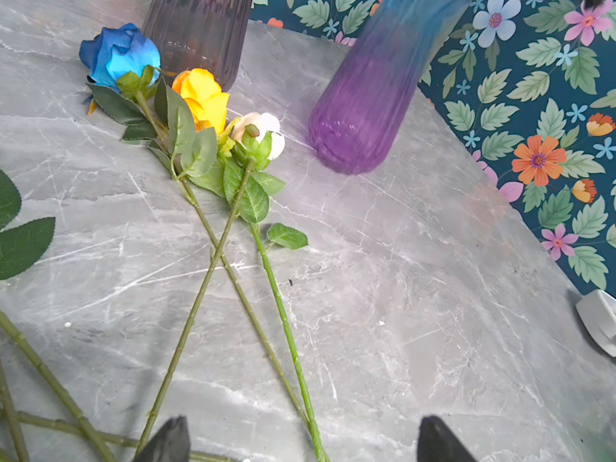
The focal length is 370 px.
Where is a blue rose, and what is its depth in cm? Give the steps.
Pixel: (119, 52)
Opposite edges: (89, 70), (147, 39)
Apparent span = √((147 - 89)² + (70 - 39)²) = 66 px
Real span ≈ 5.3 cm
Distance from the camera = focal length · real span / apparent span = 370 · 5.3 / 66 = 29.7 cm
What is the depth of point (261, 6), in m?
0.616
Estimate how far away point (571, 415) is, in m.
0.420
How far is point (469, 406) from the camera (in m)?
0.351
